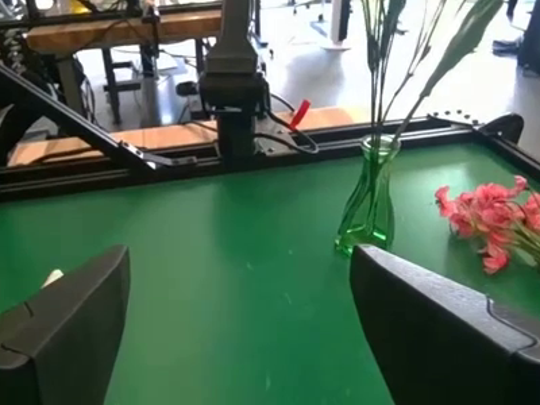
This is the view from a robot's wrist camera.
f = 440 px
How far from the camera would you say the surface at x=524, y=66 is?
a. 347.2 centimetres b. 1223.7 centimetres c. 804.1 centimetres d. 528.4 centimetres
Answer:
a.
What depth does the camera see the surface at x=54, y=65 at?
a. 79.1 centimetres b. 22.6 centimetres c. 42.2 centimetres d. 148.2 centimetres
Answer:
d.
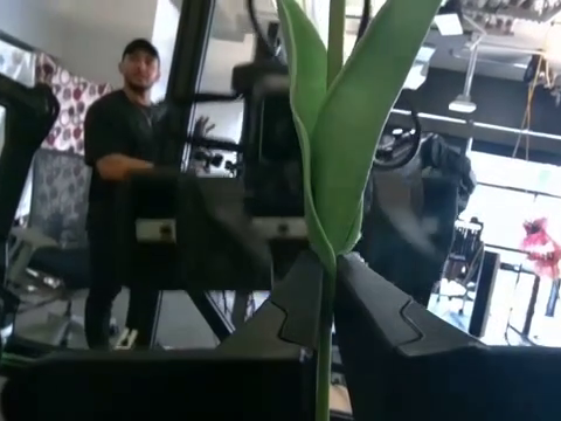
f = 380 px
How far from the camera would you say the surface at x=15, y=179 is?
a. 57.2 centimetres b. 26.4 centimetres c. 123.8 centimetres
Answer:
a.
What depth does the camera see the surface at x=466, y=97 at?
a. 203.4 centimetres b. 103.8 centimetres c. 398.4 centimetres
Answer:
c.
